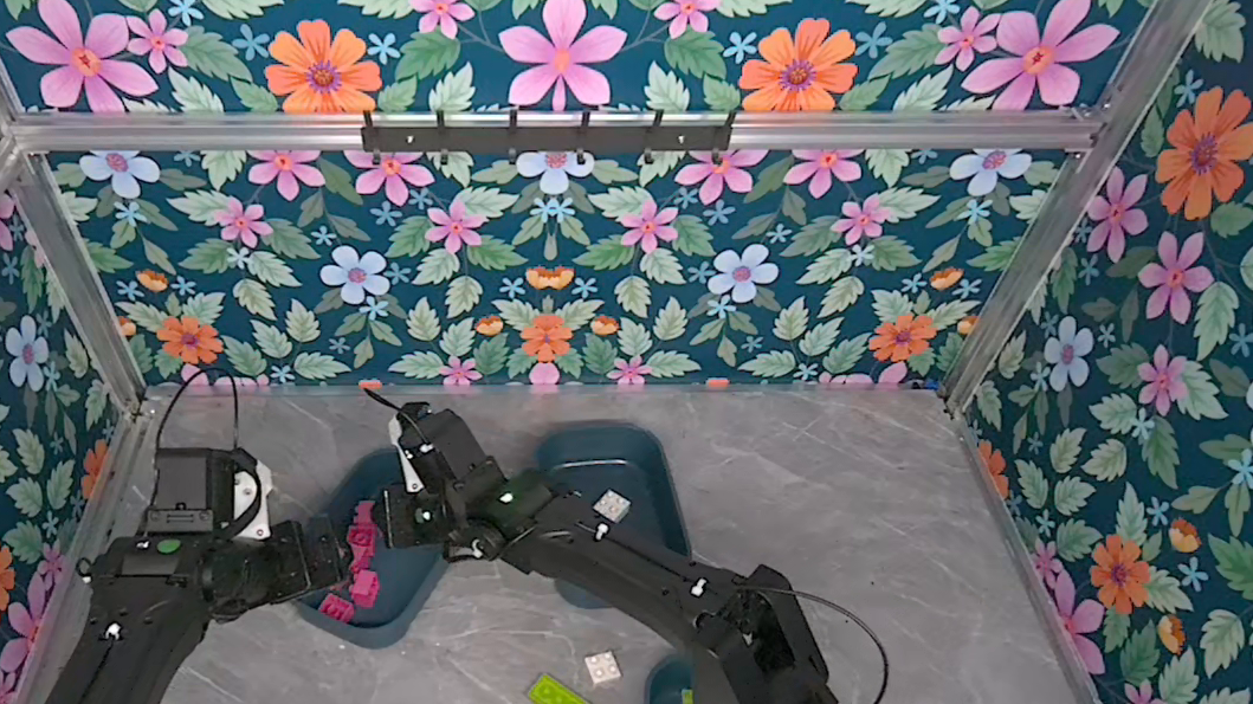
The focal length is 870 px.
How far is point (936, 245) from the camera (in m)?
1.085
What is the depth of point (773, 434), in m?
1.174
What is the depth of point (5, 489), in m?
0.984
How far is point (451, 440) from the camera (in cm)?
76.8
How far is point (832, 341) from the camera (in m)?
1.199
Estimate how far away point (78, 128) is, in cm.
94.2
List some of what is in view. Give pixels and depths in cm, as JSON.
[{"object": "white small brick", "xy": [602, 669], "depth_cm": 95.0}, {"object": "black bracket on rail", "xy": [514, 141], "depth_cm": 93.3}]
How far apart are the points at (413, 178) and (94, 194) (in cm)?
37.7
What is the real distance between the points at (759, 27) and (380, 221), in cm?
46.6
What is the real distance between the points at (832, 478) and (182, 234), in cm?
87.4
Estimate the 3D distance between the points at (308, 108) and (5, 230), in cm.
37.1
